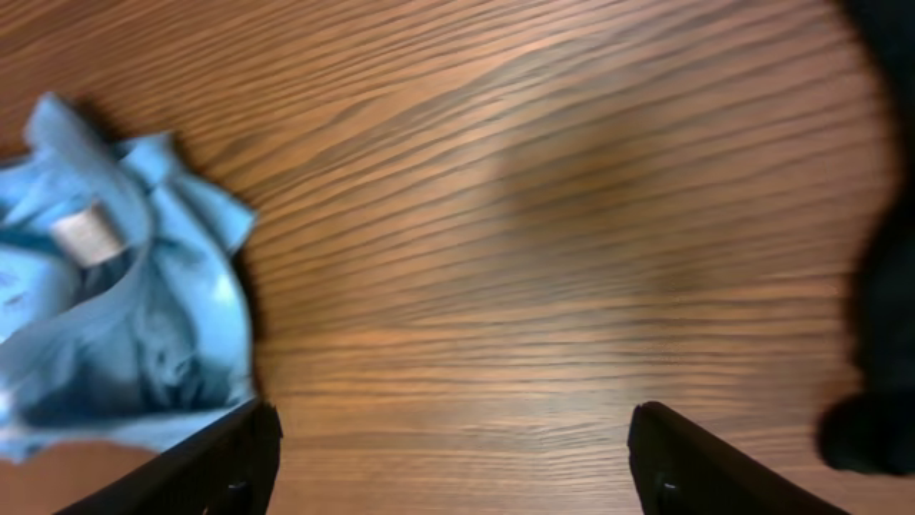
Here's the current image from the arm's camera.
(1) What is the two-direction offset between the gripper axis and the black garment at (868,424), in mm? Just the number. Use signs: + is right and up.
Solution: 191, -87
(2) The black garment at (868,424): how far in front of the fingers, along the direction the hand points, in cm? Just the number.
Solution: 9.0
